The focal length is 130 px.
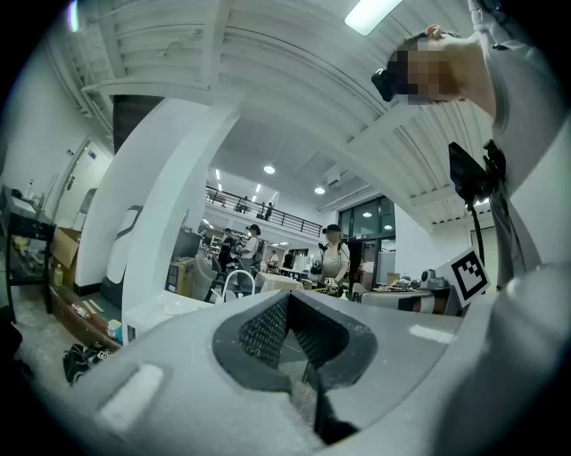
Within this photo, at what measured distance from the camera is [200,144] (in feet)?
2.664

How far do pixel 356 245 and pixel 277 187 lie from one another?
5044 millimetres

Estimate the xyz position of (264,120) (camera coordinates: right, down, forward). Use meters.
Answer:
(-0.259, -1.179, 1.292)

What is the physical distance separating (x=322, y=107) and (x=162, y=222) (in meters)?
1.834

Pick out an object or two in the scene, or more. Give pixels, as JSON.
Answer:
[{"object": "table", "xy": [166, 307]}]

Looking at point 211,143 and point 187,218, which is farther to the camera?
point 187,218

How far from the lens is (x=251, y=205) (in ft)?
22.971

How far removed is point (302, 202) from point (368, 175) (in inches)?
251.36

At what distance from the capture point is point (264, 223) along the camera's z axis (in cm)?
674.9

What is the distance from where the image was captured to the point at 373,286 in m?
4.422

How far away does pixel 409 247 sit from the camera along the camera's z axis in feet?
11.188

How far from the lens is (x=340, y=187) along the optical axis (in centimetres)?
672.5

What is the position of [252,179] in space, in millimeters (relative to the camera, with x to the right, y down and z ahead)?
(-1822, -2398, 6808)

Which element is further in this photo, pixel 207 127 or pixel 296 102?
pixel 296 102

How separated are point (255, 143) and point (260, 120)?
4834 millimetres

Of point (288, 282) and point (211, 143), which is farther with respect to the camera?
point (288, 282)

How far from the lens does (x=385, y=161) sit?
5.489ft

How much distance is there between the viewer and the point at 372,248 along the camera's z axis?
5.097 metres
